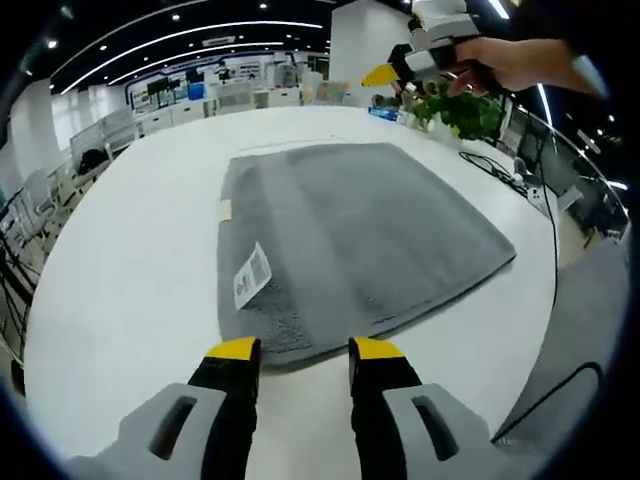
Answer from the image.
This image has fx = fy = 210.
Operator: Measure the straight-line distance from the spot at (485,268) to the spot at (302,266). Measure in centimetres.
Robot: roughly 22.1 cm
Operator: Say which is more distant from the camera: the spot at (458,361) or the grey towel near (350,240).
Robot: the grey towel near (350,240)
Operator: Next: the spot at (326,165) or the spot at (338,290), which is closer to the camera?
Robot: the spot at (338,290)
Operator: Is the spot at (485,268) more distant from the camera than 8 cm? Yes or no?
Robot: yes
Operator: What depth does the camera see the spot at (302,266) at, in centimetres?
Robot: roughly 18.7 cm
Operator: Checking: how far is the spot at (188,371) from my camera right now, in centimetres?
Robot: roughly 10.9 cm
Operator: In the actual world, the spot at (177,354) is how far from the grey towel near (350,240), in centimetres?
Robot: roughly 19.0 cm
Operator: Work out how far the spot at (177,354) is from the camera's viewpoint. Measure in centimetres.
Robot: roughly 11.6 cm
